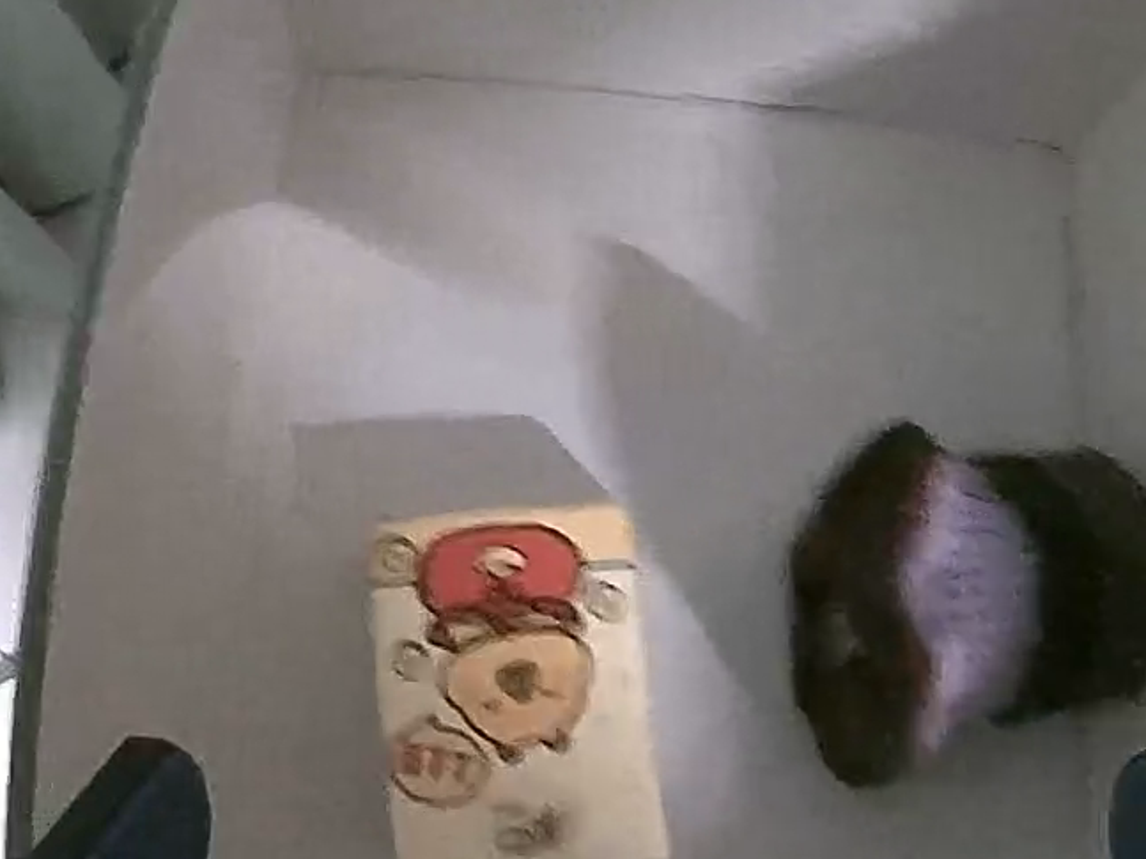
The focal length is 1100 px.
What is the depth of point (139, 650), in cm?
16.4
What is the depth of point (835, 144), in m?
0.259
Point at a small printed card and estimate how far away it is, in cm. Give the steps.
Pixel: (502, 619)
Edge pixels: (380, 710), (643, 682)
Span in the image = sqrt((643 - 380)**2 + (710 - 682)**2) = 264 px
Real span ~ 5.0 cm
Distance from the camera = focal length * real span / span in the image = 1100 * 5.0 / 264 = 20.8 cm
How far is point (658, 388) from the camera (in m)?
0.240
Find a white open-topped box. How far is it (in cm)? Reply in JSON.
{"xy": [640, 154], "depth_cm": 25.3}
